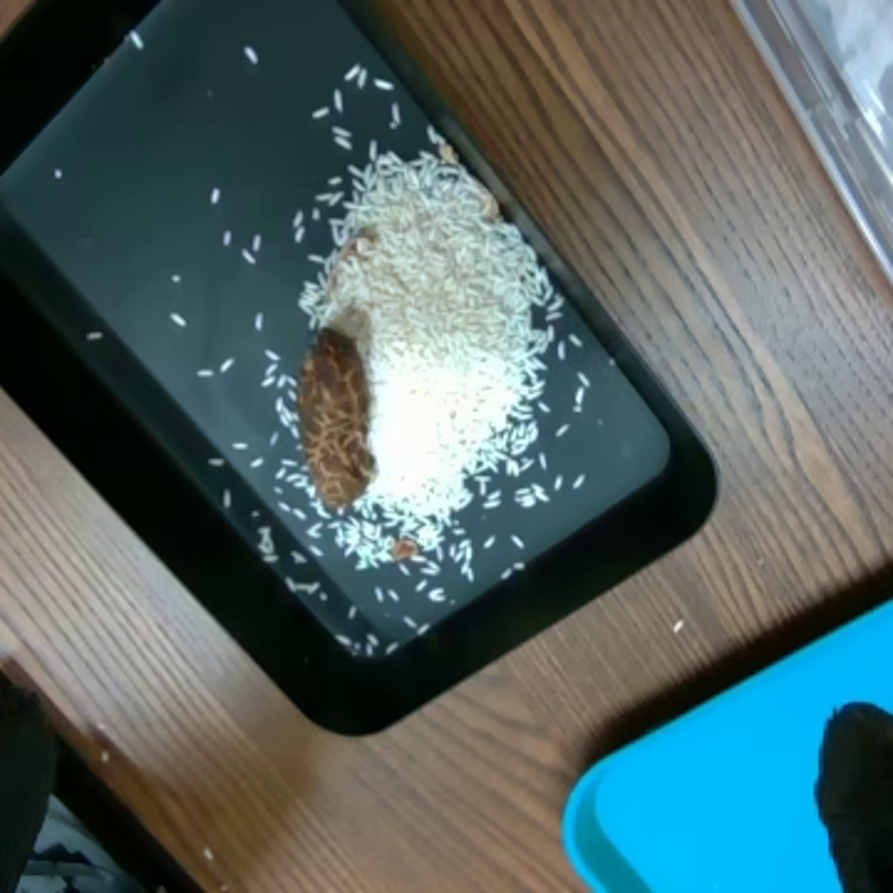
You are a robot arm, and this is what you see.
Prompt: Based on this wrist cam shot, is the brown food scrap at x=333, y=385 left of where the TCP is now?
Response: Yes.

Prompt: Can you tell how far the brown food scrap at x=333, y=385 is from the camera in meters?
Response: Approximately 0.291 m.

